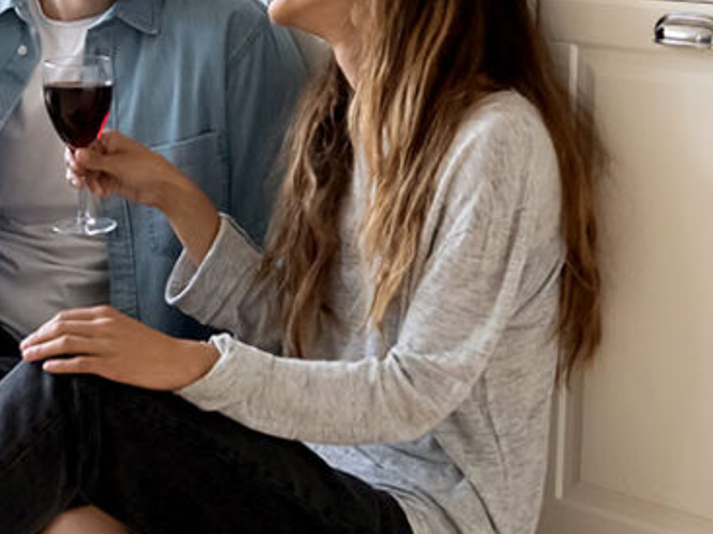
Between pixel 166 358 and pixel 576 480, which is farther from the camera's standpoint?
pixel 576 480

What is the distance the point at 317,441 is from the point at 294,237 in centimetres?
27

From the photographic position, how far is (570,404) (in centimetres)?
222

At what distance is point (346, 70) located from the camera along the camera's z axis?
2106 millimetres

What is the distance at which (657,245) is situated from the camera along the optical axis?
2.11 m

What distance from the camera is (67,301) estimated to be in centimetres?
226

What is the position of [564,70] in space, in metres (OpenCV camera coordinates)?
(0.21, -0.20, 2.16)

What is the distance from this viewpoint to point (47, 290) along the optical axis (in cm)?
226

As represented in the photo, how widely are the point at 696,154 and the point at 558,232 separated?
0.15 metres

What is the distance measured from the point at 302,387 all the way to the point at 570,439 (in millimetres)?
436

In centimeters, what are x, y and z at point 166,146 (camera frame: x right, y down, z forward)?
(-20, -13, 220)

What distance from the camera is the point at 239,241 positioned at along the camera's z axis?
216 cm

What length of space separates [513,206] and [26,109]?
1.90 feet

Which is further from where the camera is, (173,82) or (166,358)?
(173,82)

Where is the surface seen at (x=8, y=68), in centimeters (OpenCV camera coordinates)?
(-37, -21, 225)

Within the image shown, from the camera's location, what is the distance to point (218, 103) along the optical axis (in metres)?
2.22

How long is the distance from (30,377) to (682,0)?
2.40 ft

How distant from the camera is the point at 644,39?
2.10 metres

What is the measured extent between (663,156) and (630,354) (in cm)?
21

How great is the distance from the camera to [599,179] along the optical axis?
214 centimetres
